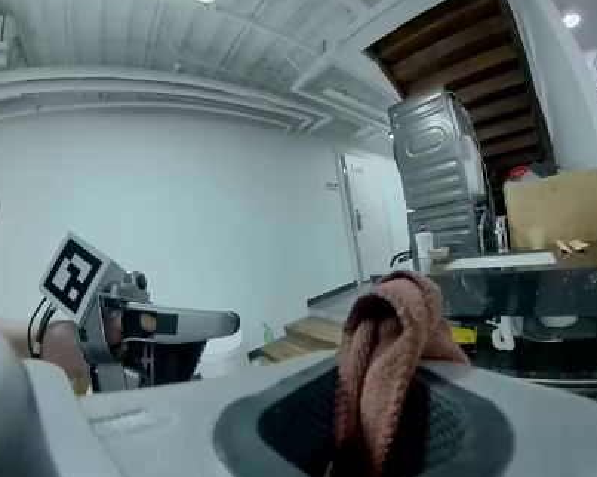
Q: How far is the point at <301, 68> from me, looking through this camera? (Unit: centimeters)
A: 206.3 centimeters.
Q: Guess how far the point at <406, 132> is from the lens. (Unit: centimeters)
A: 142.4 centimeters.
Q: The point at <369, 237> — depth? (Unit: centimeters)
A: 335.8 centimeters.
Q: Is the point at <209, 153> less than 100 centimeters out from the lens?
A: No.
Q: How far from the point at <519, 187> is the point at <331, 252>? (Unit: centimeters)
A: 238.9 centimeters.
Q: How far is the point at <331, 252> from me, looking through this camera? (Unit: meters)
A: 2.990 meters.
